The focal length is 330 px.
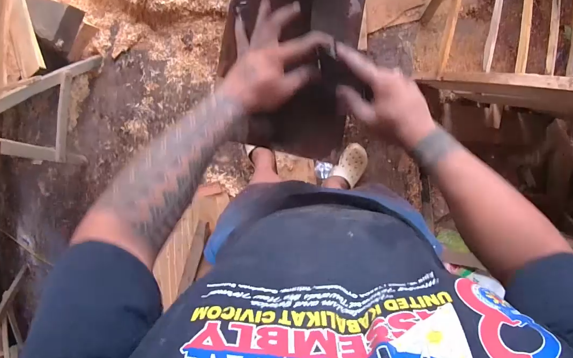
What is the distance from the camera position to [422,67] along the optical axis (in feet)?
4.601

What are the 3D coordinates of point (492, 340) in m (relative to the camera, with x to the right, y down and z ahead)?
(0.130, 0.111, 0.168)

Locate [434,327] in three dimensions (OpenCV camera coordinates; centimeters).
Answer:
(9.5, 10.2, 19.0)

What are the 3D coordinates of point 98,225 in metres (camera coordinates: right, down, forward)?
(-0.209, 0.053, 0.321)

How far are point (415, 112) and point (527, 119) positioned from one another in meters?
1.430

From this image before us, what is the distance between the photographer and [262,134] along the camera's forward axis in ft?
1.771

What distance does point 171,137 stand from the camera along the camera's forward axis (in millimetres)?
399

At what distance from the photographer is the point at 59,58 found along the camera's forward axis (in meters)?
1.266

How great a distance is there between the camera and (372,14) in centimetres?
135.5

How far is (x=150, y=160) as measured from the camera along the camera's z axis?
0.374 meters

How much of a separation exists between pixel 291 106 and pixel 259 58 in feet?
0.332

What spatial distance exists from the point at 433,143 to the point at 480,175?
0.260 ft

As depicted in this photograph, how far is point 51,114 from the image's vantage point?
1.519 meters

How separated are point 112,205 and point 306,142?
31.7 cm

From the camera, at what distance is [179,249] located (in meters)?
0.998

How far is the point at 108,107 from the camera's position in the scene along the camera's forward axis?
1545 mm
